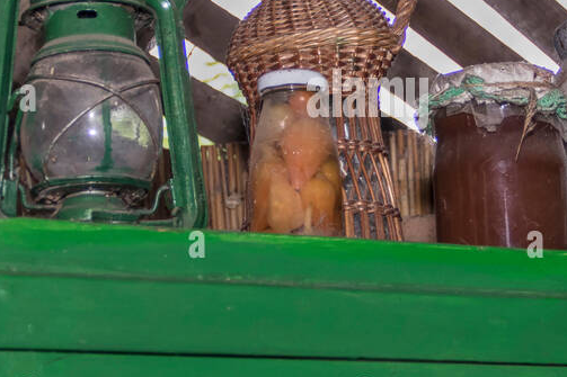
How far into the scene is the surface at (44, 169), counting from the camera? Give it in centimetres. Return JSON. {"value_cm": 168.5}
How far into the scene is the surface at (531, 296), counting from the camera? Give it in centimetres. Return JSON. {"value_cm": 162.8}
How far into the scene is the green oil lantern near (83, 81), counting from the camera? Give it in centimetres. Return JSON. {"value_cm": 169.3}
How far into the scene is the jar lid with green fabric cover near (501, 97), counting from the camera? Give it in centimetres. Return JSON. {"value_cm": 183.8}
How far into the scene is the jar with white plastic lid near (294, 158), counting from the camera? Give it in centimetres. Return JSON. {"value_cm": 179.4}
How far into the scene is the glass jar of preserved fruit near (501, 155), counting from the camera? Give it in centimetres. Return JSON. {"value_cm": 182.3}
